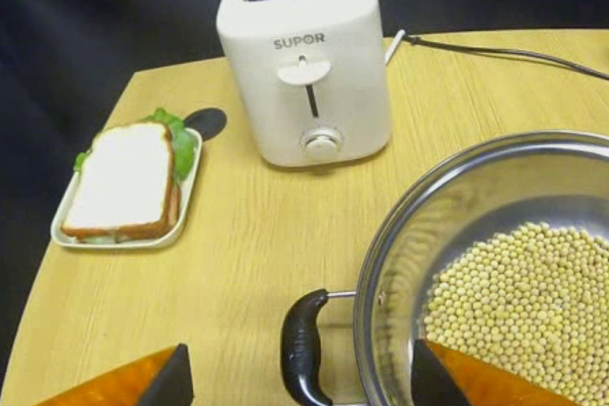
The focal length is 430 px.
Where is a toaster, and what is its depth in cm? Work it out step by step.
Pixel: (295, 18)
Opposite edges: (230, 66), (383, 42)
Size in the image = √((383 − 230)² + (66 − 42)²) = 155 px
Actual size ≈ 11.2 cm
Distance from the camera = focal length × actual size / size in the image = 430 × 11.2 / 155 = 31.1 cm
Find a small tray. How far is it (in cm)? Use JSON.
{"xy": [67, 242], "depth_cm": 35.1}
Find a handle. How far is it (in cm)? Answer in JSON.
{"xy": [302, 346], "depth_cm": 21.9}
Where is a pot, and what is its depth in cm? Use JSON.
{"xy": [537, 177], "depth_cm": 27.1}
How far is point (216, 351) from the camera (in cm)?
27.7
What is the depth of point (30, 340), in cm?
29.5
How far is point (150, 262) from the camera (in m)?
0.34
